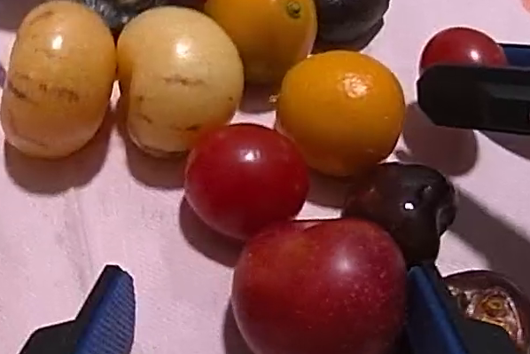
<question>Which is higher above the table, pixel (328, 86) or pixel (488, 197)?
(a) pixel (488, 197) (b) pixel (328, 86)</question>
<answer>(b)</answer>
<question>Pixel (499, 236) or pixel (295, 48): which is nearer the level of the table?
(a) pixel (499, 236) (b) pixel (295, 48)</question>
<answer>(a)</answer>
